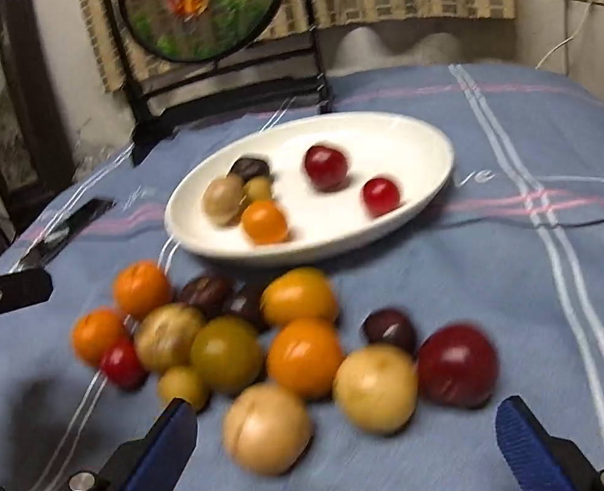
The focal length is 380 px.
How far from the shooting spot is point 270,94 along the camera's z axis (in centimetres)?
59.6

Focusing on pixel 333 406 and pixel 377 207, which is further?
pixel 377 207

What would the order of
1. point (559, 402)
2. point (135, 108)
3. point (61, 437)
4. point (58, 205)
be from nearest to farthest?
point (559, 402)
point (61, 437)
point (58, 205)
point (135, 108)

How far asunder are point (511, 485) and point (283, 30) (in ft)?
3.688

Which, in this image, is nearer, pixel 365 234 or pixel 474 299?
pixel 474 299

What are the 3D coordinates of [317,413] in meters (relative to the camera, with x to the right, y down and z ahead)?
(0.006, 0.080, 0.170)

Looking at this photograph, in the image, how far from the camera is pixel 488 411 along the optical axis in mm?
146

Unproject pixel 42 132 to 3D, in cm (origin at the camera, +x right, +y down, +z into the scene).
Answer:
(-113.9, -52.8, 132.4)

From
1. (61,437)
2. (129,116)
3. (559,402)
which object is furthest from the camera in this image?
(129,116)

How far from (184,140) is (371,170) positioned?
0.374 metres

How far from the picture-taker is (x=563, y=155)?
0.974 feet

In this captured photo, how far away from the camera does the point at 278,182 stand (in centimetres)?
37.3

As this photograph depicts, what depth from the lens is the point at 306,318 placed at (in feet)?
0.637

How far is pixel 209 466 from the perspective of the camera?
0.519 feet

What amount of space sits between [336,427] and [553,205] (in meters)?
0.223

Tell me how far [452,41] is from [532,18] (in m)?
0.277

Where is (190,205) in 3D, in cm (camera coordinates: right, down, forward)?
(-10.7, -4.0, 35.1)

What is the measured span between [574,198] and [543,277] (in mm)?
94

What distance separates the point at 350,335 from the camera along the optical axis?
205 mm

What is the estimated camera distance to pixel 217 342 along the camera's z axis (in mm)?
183

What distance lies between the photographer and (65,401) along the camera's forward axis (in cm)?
21.7

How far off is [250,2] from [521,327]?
583 mm

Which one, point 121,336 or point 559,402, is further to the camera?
point 121,336
